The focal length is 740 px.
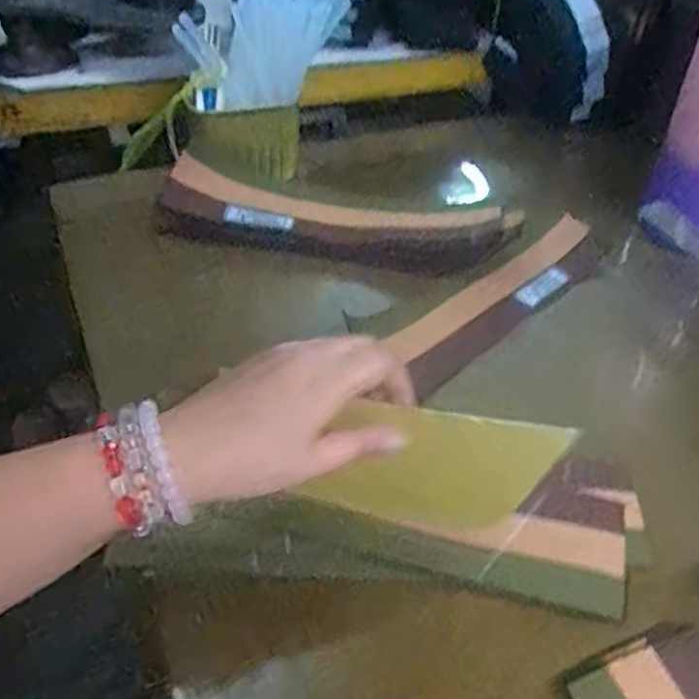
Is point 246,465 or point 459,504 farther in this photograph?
point 459,504

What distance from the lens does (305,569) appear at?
42.0 cm

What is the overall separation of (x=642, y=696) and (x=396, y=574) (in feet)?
0.454

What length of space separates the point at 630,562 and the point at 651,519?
1.49 inches

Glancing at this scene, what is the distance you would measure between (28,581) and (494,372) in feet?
1.142

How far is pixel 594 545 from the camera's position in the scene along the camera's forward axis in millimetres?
426

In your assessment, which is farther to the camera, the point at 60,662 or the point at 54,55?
the point at 54,55

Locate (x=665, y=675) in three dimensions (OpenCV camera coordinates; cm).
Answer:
(16.1, 16.6, 37.1)

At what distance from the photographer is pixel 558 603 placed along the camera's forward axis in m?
0.405

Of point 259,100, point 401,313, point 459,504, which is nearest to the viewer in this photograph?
point 459,504

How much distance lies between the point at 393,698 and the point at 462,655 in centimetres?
4.2

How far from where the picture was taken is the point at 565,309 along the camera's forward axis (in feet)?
1.974

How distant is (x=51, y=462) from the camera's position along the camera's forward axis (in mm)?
345

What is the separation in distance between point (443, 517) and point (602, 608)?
100 mm

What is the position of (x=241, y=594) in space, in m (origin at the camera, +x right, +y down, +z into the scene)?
(-0.058, 0.132, 0.410)

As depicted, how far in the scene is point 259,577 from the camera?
417 millimetres

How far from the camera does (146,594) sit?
0.406 meters

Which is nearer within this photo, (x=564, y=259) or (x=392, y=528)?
(x=392, y=528)

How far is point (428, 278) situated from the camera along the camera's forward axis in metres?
0.621

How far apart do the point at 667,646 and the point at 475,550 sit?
111 millimetres

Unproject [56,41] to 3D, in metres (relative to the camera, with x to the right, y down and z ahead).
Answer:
(-0.273, -0.289, 0.710)

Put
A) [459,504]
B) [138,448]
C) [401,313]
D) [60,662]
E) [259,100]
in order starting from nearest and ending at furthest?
[138,448] < [60,662] < [459,504] < [401,313] < [259,100]

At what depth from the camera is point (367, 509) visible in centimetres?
43.3
